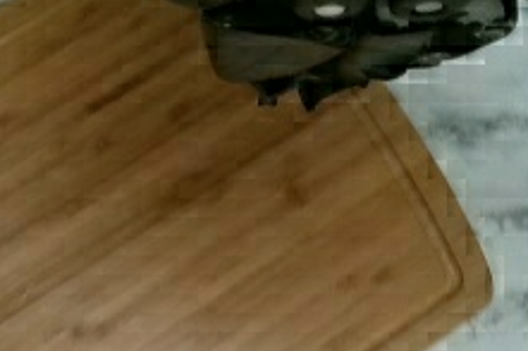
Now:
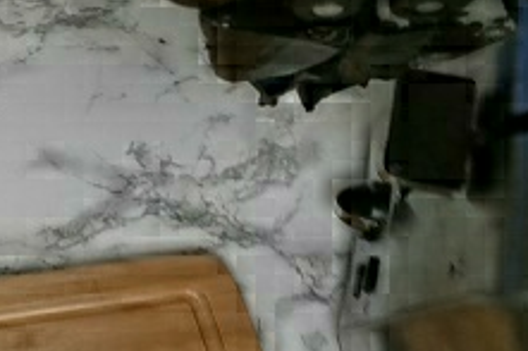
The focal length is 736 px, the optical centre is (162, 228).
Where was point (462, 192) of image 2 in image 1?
out of view
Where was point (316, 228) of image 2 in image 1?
out of view
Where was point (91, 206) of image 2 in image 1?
out of view
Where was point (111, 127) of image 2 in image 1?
out of view
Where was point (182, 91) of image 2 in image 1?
out of view
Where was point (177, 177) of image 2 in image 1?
out of view
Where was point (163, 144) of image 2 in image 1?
out of view
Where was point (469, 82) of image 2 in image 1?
out of view
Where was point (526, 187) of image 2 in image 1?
out of view
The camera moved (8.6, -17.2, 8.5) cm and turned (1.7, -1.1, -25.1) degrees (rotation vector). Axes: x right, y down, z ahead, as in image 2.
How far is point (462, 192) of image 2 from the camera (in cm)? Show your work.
Match in image 1: out of view, so can't triangulate
Depth by eye ≈ 24.2 cm
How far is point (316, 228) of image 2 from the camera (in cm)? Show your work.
Match in image 1: out of view, so can't triangulate
Depth by eye ≈ 38.9 cm
